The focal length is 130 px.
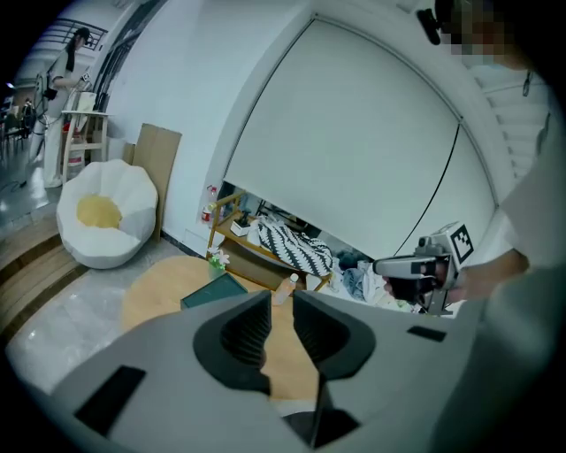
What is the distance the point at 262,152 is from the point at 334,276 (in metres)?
1.212

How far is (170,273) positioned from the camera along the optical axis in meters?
0.498

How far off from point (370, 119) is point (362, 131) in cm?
12.5

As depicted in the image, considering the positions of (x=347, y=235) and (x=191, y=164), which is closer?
(x=191, y=164)

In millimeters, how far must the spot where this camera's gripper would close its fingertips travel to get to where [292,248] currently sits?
536

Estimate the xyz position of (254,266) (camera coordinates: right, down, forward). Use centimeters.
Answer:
(-19.6, 26.9, 86.9)

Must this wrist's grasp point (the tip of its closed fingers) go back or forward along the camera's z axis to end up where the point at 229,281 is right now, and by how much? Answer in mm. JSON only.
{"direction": "forward", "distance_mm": 456}

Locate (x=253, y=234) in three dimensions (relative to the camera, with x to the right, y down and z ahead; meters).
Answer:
(-0.163, 0.038, 0.716)

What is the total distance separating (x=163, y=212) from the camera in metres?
0.996

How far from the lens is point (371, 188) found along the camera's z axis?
933 millimetres

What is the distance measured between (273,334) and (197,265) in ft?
1.673

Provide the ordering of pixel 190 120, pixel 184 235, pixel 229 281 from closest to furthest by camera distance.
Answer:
1. pixel 229 281
2. pixel 190 120
3. pixel 184 235

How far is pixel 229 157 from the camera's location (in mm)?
961

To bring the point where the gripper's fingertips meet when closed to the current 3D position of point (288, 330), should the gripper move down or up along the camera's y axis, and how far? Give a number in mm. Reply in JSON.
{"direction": "down", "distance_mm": 447}

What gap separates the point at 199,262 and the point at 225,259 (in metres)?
0.194

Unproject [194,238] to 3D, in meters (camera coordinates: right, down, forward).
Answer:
(-0.791, 0.102, 1.056)

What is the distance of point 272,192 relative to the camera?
1.043 m

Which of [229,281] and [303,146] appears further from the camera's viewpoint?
[303,146]

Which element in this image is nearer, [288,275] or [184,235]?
[288,275]

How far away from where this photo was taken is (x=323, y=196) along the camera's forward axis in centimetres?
101.0

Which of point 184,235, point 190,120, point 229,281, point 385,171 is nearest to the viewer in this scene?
point 229,281

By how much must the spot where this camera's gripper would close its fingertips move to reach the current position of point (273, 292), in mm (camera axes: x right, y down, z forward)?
(-63, 321, 607)

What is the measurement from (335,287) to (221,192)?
1339 millimetres

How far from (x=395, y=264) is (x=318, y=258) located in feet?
1.532

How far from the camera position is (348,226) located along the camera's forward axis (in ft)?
3.518

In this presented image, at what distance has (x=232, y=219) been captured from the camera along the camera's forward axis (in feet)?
2.517

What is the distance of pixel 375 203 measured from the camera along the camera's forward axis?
971mm
